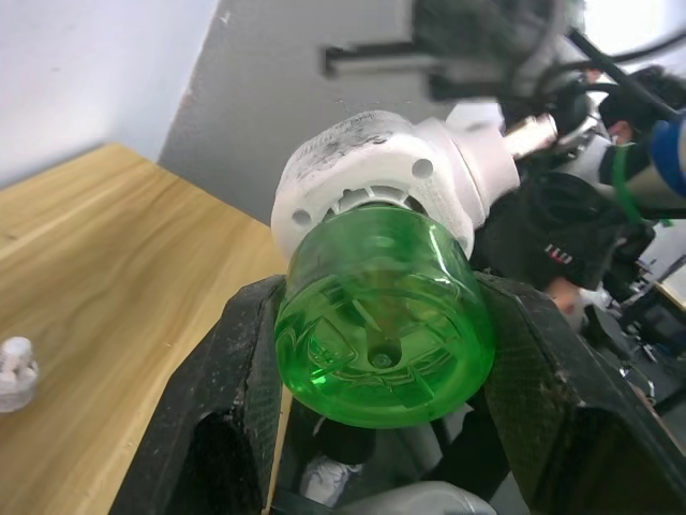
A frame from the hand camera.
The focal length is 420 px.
Q1. What's the camera's distance to pixel <55, 268> in millimeters?
A1. 317 millimetres

Q2. In this photo, does pixel <521, 288> lie less than 100 millimetres from the point the shot was taken from? Return a boolean.
A2. true

Q3. delta depth pixel <133, 337> vs pixel <451, 308> in millimeters?
A3. 234 millimetres

Q4. What distance separates pixel <248, 489> from the camera in millimeters?
A4. 65 millimetres

Q5. In terms of distance to the camera, which is greater: pixel <321, 324> or pixel <235, 256>?
A5. pixel <235, 256>

Q6. Tell me the distance between pixel <321, 324> and pixel <133, 337>. Measure in millimeters.
A6. 278 millimetres

Q7. How far is it from pixel <235, 256> over to pixel <248, 489> in millimeters?
A7. 404 millimetres

